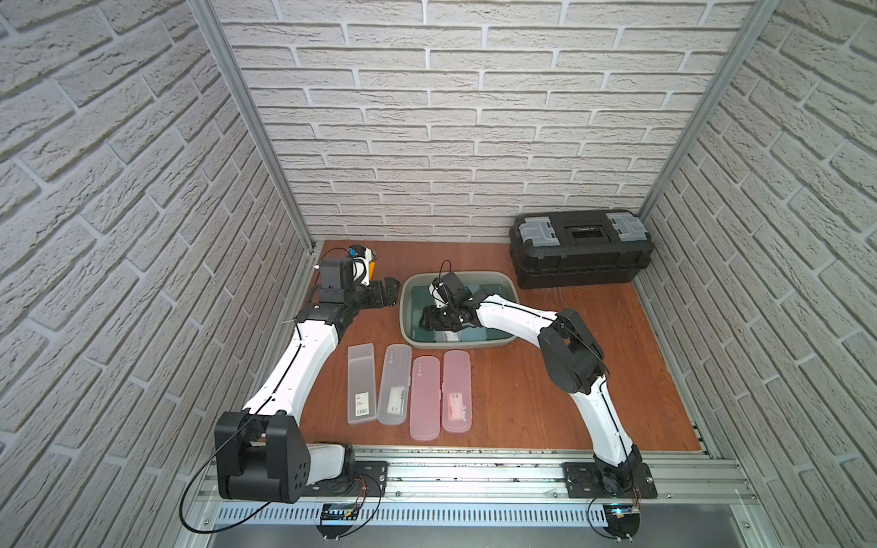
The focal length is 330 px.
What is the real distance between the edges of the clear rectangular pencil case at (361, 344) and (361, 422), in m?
0.210
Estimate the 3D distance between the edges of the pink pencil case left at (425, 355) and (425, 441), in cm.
22.0
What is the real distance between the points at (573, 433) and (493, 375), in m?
0.242
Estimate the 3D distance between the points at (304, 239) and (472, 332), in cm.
71.8
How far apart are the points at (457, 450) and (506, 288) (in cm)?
49.2
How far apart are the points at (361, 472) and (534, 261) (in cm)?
70.8
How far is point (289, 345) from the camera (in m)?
0.523
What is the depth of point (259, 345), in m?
0.965
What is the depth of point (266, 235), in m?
0.993
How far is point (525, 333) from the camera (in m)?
0.635
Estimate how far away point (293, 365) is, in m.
0.490
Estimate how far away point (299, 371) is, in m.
0.481
